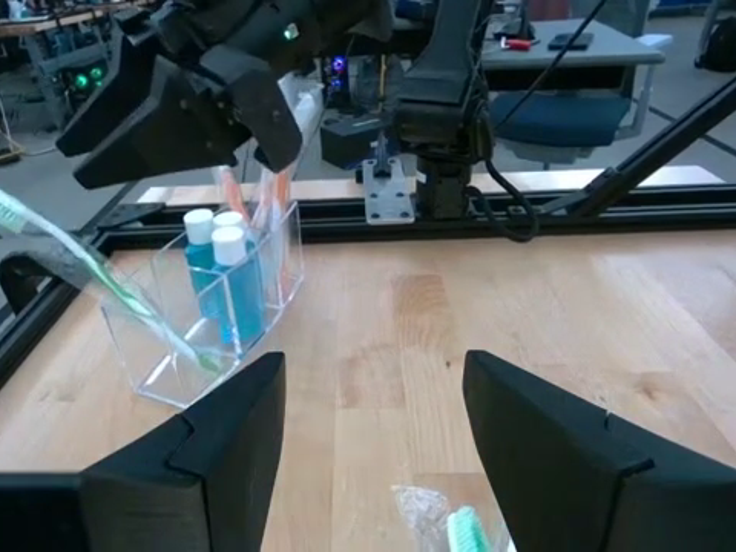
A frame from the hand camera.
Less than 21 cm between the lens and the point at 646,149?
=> no
